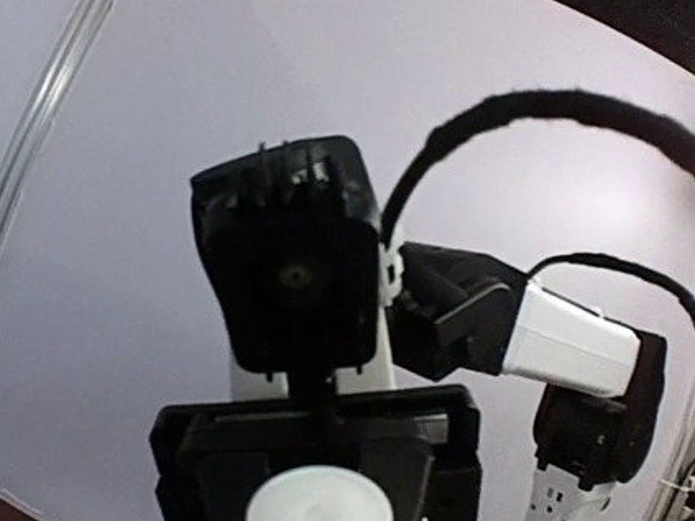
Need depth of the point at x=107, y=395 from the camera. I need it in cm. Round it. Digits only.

66

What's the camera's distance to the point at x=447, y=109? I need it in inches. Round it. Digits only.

28

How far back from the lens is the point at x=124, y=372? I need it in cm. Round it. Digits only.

67

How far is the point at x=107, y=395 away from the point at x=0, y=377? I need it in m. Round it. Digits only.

0.17

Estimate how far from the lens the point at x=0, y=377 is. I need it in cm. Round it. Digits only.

66

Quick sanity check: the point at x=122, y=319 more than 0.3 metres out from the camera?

yep

